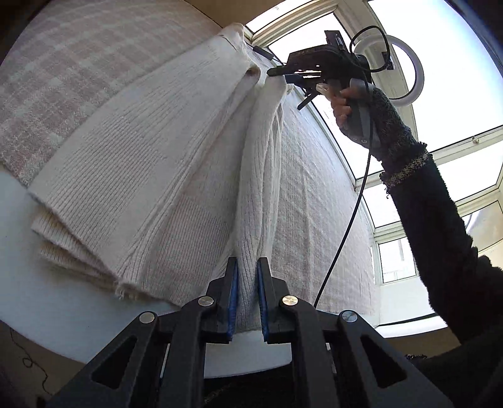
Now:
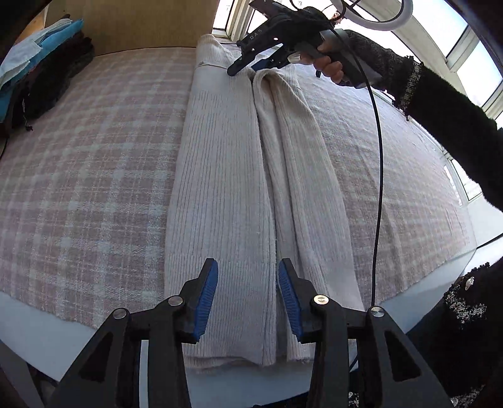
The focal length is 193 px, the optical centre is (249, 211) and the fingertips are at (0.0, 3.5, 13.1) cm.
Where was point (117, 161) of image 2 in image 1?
[91, 55]
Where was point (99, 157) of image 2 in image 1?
[81, 43]
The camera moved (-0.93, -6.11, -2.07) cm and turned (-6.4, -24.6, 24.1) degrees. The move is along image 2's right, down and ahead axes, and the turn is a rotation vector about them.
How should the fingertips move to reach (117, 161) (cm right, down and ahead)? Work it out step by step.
Match in image 1: (91, 55)
Lens distortion: too large to triangulate
Estimated depth ≈ 16.2 cm
Right of the camera ≈ -13.7 cm
Down from the camera ≈ -5.2 cm
Offset = (right, down, depth) - fingertips = (-13.7, -5.2, 16.2) - (0.0, 3.5, 13.1) = (-13.7, -8.7, 3.1) cm
Would the fingertips close on that exact spot? no
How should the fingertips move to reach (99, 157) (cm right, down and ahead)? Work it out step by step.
Match in image 1: (81, 43)
Lens distortion: too large to triangulate
Estimated depth ≈ 15.8 cm
Right of the camera ≈ -16.4 cm
Down from the camera ≈ -5.9 cm
Offset = (right, down, depth) - fingertips = (-16.4, -5.9, 15.8) - (0.0, 3.5, 13.1) = (-16.4, -9.4, 2.7) cm
Would the fingertips close on that exact spot? no
